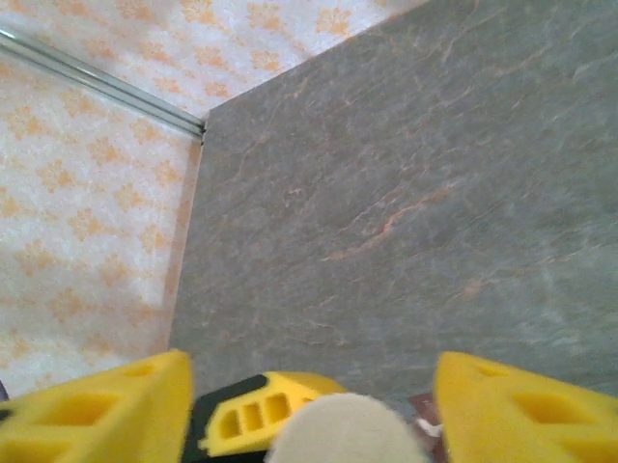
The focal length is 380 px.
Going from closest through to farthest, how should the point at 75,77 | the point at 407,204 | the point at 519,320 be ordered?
the point at 519,320 → the point at 407,204 → the point at 75,77

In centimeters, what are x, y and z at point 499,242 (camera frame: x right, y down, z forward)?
(16.6, 1.3, 33.4)

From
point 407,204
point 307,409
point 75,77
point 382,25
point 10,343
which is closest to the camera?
point 307,409

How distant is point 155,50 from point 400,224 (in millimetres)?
499

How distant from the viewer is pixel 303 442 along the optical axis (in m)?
0.097

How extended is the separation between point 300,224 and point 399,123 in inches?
7.14

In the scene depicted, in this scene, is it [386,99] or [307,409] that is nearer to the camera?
[307,409]

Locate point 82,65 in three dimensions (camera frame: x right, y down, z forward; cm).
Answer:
(-40.9, -29.0, 66.4)

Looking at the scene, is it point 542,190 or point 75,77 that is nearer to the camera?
point 542,190

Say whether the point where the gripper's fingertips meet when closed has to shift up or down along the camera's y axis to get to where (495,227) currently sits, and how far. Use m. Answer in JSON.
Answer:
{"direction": "up", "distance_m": 0.036}

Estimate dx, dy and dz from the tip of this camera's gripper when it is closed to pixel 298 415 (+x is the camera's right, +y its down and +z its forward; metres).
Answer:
(-0.004, 0.015, 0.008)

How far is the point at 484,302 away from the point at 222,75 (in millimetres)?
561

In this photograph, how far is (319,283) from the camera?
1.536ft

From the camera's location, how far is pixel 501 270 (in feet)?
1.073

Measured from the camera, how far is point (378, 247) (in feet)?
1.382

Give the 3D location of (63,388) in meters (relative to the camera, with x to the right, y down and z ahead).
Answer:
(-0.047, 0.030, 0.071)

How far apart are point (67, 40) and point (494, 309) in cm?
73.6

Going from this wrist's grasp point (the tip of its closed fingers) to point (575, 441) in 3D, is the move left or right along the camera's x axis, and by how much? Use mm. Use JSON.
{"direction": "right", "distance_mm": 40}

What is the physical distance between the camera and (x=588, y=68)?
12.46 inches

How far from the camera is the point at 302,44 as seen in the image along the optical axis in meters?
0.562

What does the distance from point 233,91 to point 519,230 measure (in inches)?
22.10

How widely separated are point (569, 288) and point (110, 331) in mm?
715

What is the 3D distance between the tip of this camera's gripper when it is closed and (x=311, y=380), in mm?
79

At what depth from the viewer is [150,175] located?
76.9cm

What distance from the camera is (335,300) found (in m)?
0.444

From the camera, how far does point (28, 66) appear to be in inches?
24.66
